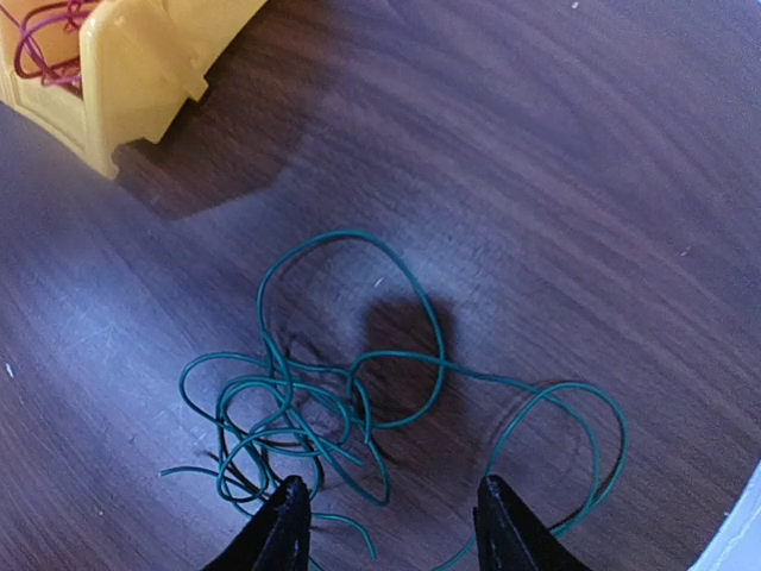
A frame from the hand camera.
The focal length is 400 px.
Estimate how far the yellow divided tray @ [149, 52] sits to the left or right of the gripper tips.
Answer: For the yellow divided tray @ [149, 52]: 9.4 cm to the left.
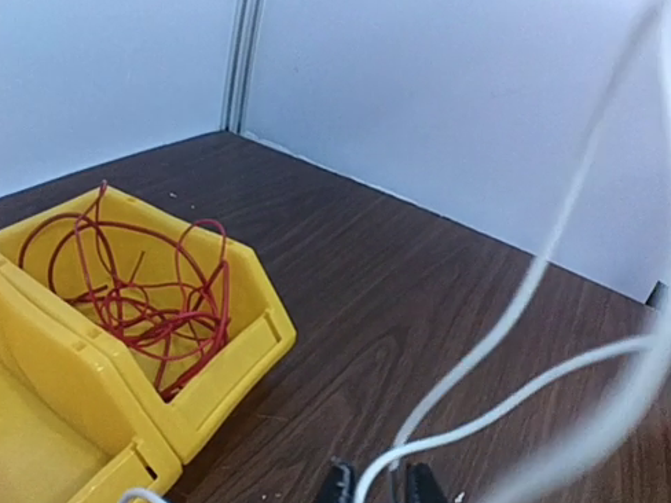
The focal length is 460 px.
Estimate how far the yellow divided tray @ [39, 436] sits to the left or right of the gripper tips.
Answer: For the yellow divided tray @ [39, 436]: 19.2 cm to the left.
